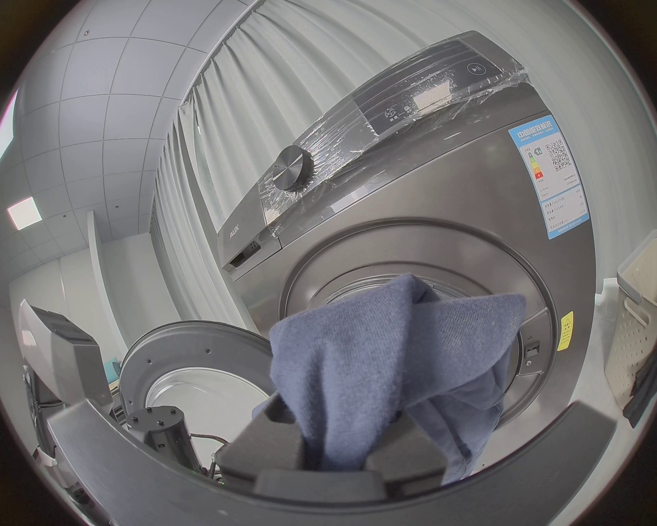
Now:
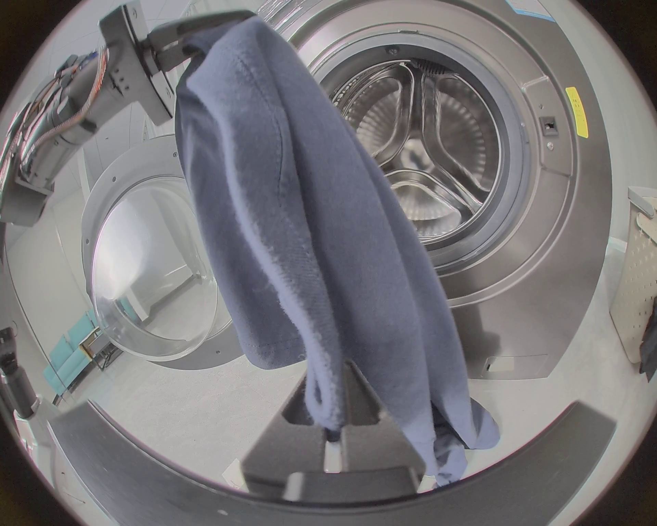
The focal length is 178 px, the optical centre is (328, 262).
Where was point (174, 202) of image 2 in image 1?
[215, 388]
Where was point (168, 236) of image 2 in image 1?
[212, 410]
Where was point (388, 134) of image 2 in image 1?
hidden
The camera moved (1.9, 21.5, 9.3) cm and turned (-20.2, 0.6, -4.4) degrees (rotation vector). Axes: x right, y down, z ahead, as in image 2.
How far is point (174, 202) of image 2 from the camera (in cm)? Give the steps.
Same point in image 1: (215, 388)
Lens distortion: too large to triangulate
Depth by eye ≈ 22.2 cm
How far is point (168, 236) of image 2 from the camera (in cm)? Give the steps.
Same point in image 1: (212, 410)
Lens distortion: too large to triangulate
Depth by eye ≈ 23.2 cm
